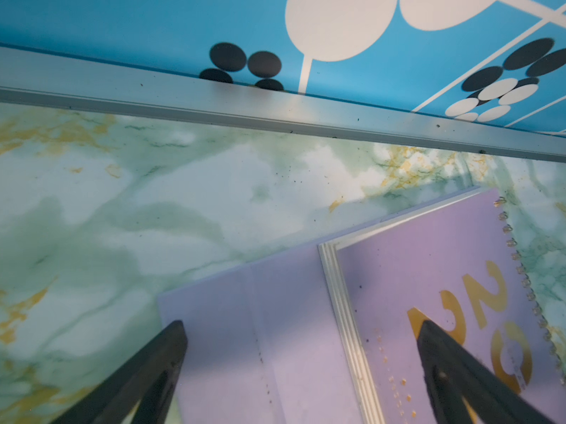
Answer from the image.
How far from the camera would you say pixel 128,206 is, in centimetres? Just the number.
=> 11.3
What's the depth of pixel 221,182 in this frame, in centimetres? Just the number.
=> 12.5
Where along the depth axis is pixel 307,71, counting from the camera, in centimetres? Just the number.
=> 15.3
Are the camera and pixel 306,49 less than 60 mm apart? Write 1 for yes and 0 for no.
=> 0
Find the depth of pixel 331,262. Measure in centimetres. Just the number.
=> 12.4
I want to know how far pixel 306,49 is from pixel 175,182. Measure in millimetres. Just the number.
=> 104
